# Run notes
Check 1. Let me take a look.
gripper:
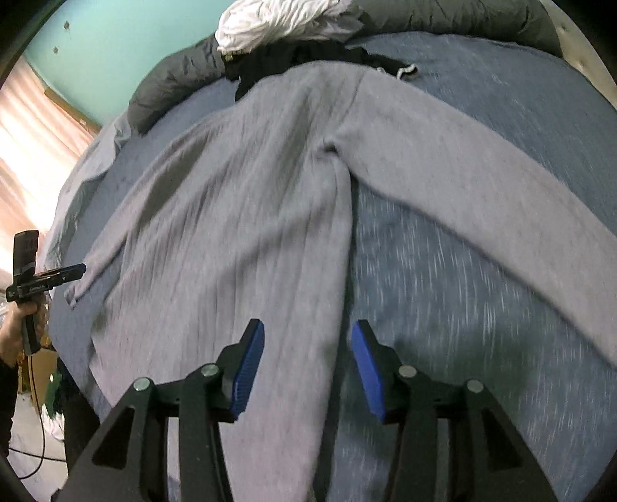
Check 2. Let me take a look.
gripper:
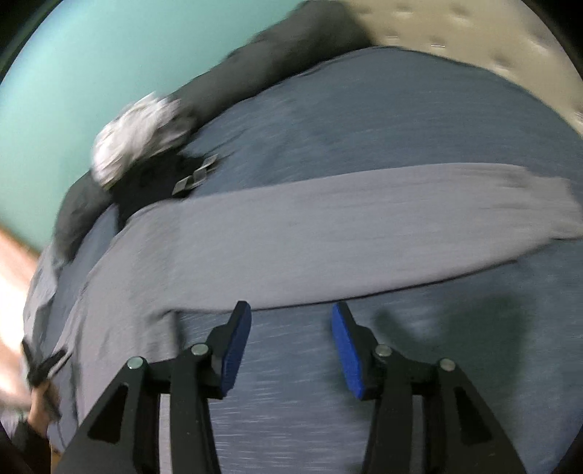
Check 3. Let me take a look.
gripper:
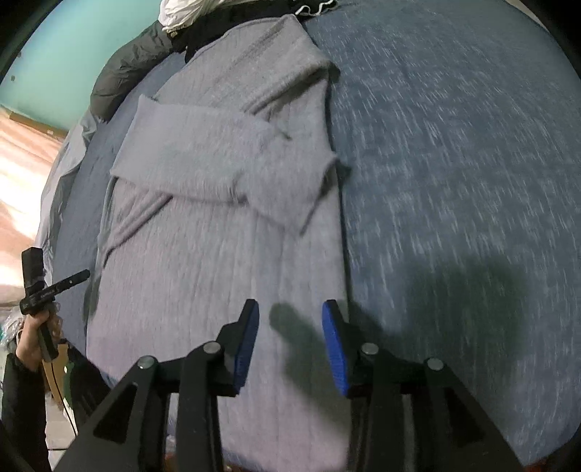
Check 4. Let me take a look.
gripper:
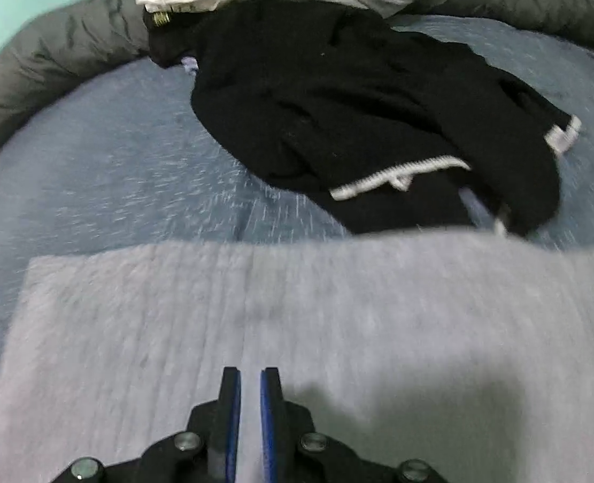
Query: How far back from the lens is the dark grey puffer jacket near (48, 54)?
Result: Looks like 45.6 cm.
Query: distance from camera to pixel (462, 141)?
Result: Looks like 22.1 cm.
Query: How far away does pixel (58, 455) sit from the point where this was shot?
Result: Approximately 13.7 cm.
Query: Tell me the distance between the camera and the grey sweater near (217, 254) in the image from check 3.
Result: 18.1 cm.
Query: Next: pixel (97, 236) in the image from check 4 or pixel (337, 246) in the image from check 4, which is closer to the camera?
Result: Pixel (337, 246) in the image from check 4 is closer.
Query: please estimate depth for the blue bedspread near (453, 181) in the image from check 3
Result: I'd say 11.4 cm.
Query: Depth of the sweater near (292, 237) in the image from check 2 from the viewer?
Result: I'd say 23.6 cm.
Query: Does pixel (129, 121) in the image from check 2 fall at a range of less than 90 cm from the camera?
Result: yes
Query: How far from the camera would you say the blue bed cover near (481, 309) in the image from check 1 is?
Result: Looks like 14.5 cm.
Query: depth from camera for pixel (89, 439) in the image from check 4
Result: About 14.3 cm.
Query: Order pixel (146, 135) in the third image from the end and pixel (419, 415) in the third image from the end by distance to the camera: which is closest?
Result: Pixel (419, 415) in the third image from the end is nearer.
